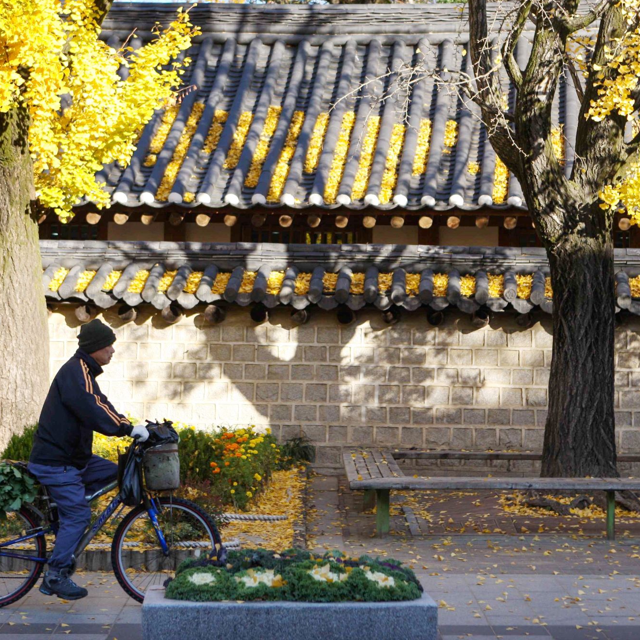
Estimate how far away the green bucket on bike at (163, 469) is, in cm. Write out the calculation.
Endpoints: (161, 443), (161, 490)
Actual size ≈ 29.8 cm
Apparent size = 490 − 443 = 47 px
Focal length ≈ 1080 px
Distance = focal length × actual size ÷ apparent size = 1080 × 29.8 ÷ 47 = 684.8 cm
